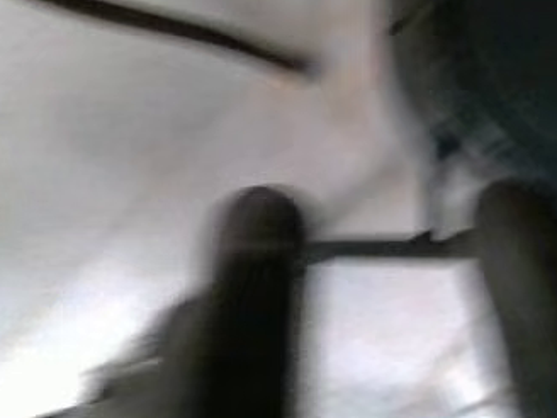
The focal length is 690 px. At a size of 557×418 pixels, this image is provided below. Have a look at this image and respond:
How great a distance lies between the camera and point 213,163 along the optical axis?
614 millimetres

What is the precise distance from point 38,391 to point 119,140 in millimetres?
223

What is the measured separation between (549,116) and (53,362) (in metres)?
0.49

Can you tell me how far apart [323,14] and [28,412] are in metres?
0.43

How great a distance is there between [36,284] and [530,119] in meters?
0.48

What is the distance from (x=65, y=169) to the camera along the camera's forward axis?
0.61m

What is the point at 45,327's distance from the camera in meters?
0.60

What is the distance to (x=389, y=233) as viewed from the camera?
0.62m

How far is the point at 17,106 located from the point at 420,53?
468 millimetres

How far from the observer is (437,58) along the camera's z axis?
0.24 meters

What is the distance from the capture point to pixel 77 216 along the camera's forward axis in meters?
0.61

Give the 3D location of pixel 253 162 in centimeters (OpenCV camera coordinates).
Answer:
(-2.2, -4.2, 61.5)

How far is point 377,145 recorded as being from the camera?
2.028 feet

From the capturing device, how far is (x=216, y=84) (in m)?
0.62

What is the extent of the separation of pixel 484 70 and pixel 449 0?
0.094ft

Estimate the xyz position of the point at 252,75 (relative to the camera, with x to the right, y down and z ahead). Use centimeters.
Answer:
(-2.4, -12.1, 61.9)

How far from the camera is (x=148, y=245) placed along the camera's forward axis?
0.61m

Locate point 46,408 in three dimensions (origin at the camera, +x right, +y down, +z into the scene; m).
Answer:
(-0.194, 0.167, 0.603)
